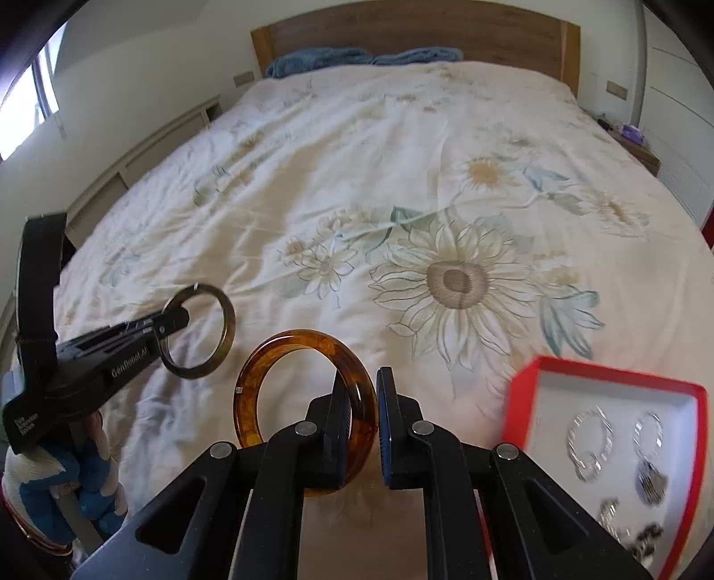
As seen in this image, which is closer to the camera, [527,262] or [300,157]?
[527,262]

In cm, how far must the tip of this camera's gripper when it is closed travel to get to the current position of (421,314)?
8.1

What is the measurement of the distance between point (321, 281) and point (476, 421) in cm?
16.3

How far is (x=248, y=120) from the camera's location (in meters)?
0.73

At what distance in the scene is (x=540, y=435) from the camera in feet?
0.42

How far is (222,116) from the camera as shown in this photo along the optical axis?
93.0cm

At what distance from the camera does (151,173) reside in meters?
0.68

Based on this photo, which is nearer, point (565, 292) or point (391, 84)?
point (565, 292)

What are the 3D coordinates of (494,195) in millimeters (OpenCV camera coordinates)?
(148, -123, 269)

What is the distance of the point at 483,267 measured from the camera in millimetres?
208

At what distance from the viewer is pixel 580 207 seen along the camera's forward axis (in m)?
0.24

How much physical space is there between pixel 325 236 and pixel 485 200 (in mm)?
176

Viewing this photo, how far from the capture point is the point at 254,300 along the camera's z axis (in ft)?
0.77

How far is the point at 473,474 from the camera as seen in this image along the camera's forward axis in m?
0.06

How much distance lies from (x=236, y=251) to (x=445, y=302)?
0.21 meters

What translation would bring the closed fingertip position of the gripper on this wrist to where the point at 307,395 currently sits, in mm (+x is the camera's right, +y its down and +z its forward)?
(-40, 26, 49)

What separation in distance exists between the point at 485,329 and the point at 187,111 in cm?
204.4

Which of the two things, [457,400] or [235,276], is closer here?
[457,400]

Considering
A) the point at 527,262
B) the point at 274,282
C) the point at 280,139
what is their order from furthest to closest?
the point at 280,139
the point at 274,282
the point at 527,262

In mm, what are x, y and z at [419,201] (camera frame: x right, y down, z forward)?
(60, -110, 276)

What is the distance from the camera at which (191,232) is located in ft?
1.04

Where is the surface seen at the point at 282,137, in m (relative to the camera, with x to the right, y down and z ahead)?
(-0.177, -0.363, 0.501)

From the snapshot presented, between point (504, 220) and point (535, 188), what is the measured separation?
10.0 cm

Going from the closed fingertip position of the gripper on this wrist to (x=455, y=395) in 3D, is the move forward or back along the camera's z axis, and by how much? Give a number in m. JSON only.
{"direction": "forward", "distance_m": 0.031}

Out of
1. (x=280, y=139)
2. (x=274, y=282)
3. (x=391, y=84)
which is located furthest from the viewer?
(x=391, y=84)

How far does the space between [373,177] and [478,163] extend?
0.15 meters

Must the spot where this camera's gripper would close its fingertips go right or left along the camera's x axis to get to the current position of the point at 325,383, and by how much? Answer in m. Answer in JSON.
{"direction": "left", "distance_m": 0.027}
